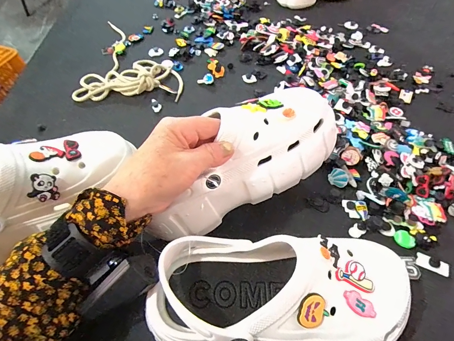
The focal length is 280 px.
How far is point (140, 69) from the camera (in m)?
0.53
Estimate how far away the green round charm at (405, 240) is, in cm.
34.2
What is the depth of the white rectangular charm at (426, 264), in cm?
32.8
